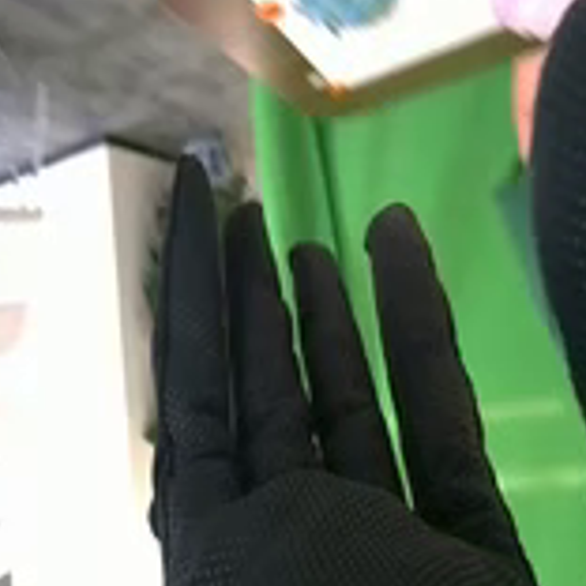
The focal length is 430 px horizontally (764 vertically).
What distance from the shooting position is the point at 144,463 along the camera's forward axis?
290.5cm

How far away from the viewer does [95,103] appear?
228.8 cm

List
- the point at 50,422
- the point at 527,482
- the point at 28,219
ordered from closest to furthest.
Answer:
1. the point at 527,482
2. the point at 28,219
3. the point at 50,422

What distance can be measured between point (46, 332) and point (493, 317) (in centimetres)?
285.7

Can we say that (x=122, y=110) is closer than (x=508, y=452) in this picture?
No

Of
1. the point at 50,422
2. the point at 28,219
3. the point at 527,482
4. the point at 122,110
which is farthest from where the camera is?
the point at 50,422

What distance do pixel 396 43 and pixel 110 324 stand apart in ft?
9.411

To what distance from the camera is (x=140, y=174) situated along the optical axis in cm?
300.5

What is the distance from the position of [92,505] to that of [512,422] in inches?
104.54

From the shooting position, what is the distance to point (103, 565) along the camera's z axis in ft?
9.406

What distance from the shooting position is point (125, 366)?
283.7cm

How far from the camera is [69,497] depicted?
2945 mm

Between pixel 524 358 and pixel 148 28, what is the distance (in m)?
1.505

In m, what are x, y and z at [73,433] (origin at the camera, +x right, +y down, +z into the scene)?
(-1.415, 0.517, 2.931)

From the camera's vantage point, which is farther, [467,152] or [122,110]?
[122,110]

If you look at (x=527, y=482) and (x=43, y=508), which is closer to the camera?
(x=527, y=482)

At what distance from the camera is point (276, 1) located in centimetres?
19.0

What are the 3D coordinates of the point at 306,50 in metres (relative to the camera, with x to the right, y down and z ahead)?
(0.008, -0.073, 0.229)

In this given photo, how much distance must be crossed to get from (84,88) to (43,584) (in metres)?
1.989

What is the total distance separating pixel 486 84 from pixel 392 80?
0.993 meters

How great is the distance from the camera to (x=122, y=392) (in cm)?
281.1

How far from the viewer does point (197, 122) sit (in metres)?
2.783

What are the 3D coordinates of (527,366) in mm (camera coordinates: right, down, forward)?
(644, 113, 1094)
